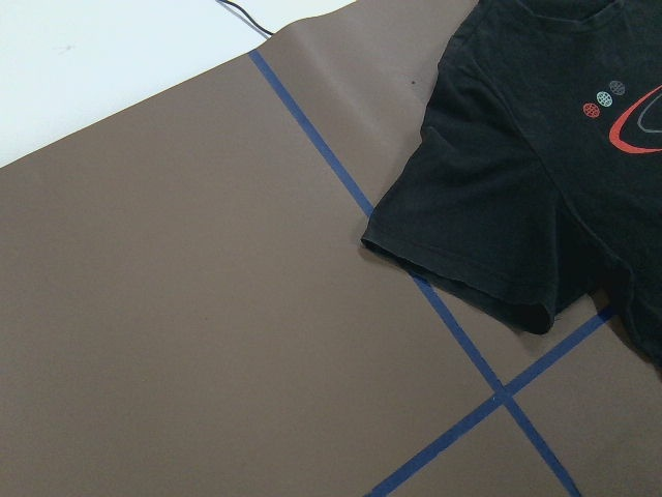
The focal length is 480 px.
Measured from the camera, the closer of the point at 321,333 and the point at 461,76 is the point at 321,333.
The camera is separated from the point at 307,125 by 46.4cm.
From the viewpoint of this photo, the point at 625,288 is 41.6cm away.
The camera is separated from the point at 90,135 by 44.3cm.
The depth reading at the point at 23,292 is 39.4cm.
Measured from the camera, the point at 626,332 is 42.0cm away.
